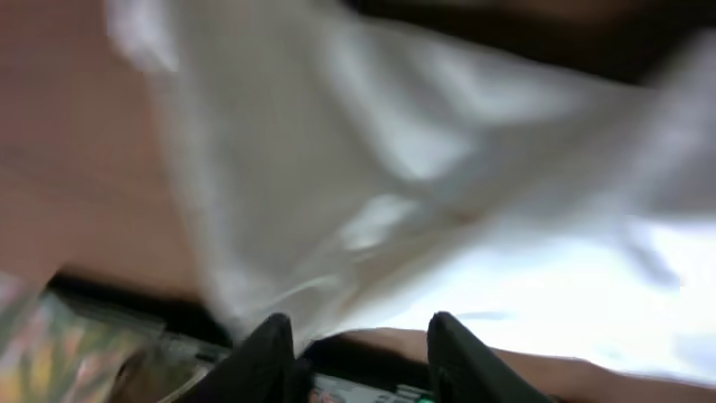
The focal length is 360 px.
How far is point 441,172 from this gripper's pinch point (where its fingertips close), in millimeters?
81

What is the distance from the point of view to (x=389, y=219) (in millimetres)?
172

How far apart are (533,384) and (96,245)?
1.174 ft

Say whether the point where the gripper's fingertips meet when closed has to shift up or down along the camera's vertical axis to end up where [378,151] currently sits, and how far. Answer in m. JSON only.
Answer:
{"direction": "up", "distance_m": 0.055}

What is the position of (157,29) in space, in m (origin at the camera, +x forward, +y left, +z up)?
(0.127, 0.072, 0.061)

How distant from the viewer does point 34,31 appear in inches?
5.37

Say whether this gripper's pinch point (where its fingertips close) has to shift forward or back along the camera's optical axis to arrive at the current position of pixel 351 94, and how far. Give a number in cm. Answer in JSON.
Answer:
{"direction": "forward", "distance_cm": 3.8}

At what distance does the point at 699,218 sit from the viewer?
144 millimetres

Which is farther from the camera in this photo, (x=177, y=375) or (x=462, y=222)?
(x=177, y=375)

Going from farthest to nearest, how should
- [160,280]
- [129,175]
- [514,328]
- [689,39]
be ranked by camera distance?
[160,280]
[514,328]
[129,175]
[689,39]

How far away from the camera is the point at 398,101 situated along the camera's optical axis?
0.132m

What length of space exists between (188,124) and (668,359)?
0.312 metres

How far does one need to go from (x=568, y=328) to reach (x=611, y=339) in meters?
0.028

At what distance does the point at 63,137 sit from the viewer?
178 millimetres

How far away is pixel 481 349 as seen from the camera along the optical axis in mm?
71

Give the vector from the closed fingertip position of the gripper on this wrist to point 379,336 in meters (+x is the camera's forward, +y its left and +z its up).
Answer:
(0.190, -0.016, -0.072)

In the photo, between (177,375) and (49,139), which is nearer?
(49,139)

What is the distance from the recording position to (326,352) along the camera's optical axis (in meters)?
0.308

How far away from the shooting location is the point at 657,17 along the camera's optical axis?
98 millimetres

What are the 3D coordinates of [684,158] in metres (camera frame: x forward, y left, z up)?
(0.126, -0.114, 0.015)

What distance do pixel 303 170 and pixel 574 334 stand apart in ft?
0.645

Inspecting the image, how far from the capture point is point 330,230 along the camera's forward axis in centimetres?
19.4

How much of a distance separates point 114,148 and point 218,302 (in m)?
0.157

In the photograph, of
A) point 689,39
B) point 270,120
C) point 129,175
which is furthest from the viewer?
point 129,175

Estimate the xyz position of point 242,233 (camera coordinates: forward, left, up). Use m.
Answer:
(0.213, 0.069, -0.018)

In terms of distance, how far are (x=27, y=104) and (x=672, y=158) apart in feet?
0.881

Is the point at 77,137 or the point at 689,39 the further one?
the point at 77,137
